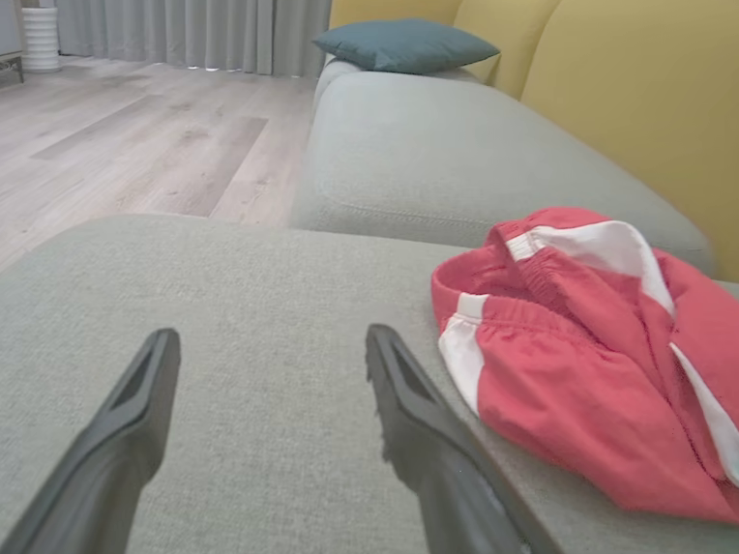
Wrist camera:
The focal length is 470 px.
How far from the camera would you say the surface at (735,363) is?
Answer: The estimated depth of the surface at (735,363) from the camera is 235 mm.
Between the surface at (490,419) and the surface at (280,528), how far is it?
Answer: The estimated distance from the surface at (490,419) to the surface at (280,528) is 116 mm.
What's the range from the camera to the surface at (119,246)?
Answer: From the viewpoint of this photo, the surface at (119,246) is 379 mm away.
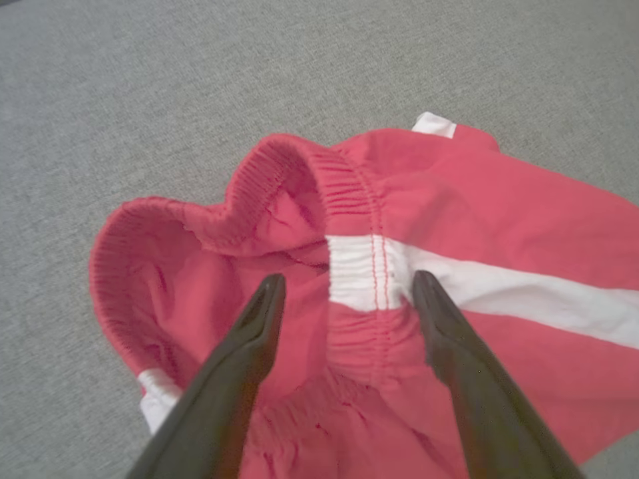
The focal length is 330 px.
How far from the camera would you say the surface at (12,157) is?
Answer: The estimated depth of the surface at (12,157) from the camera is 150 mm.
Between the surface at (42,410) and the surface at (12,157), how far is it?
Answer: The estimated distance from the surface at (42,410) to the surface at (12,157) is 108 mm.
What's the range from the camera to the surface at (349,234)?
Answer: From the viewpoint of this photo, the surface at (349,234) is 93 mm away.
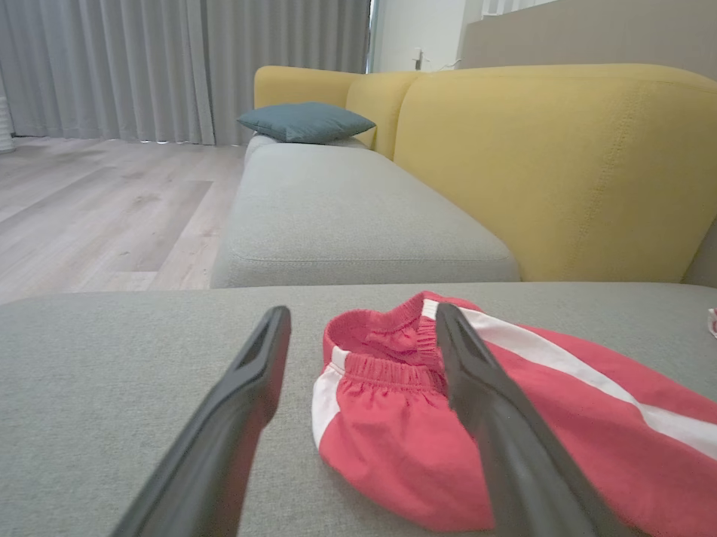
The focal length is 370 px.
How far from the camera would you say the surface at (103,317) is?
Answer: The estimated depth of the surface at (103,317) from the camera is 356 mm.
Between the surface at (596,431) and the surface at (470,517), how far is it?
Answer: The estimated distance from the surface at (596,431) to the surface at (470,517) is 86 mm.
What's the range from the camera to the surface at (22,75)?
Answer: From the viewpoint of this photo, the surface at (22,75) is 2951 mm away.
